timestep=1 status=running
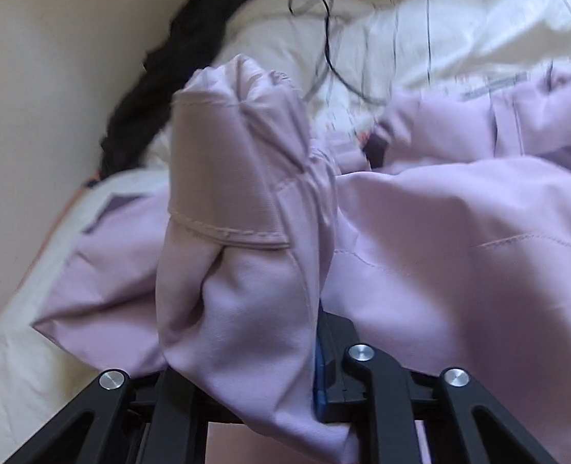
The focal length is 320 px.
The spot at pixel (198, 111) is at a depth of 2.5in.
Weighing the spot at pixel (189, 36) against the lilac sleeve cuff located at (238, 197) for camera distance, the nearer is the lilac sleeve cuff located at (238, 197).
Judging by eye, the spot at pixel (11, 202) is 19.4in from the camera.
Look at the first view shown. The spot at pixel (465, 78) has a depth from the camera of 11.9in.
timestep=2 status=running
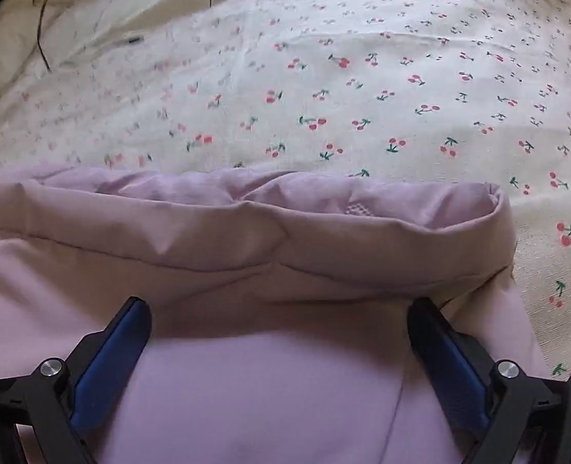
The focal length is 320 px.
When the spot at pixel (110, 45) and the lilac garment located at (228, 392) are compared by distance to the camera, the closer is the lilac garment located at (228, 392).
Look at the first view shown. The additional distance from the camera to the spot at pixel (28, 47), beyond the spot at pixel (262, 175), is 15.8in.
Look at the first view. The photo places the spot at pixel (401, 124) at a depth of 8.6in.
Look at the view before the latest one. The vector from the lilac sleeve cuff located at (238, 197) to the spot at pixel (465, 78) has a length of 14.6in.
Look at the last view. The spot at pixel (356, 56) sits 9.4in from the camera.
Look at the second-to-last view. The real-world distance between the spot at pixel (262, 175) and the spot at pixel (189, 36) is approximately 26.8in.
